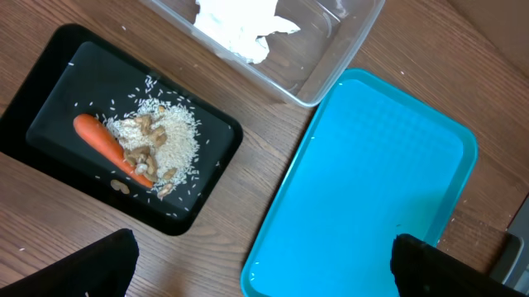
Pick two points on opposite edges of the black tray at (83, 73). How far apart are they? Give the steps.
Actual size ≈ 19.9 cm
Edge pixels: (83, 191), (156, 71)
Size in pixels = √((156 − 83)² + (191 − 71)²) = 140 px
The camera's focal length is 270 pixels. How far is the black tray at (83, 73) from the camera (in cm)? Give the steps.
Depth = focal length × actual size / size in pixels = 270 × 19.9 / 140 = 38.4 cm
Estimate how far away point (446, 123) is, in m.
0.47
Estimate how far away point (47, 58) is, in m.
0.35
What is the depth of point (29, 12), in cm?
35.5
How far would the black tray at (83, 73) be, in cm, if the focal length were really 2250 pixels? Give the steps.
Depth = focal length × actual size / size in pixels = 2250 × 19.9 / 140 = 319.8 cm
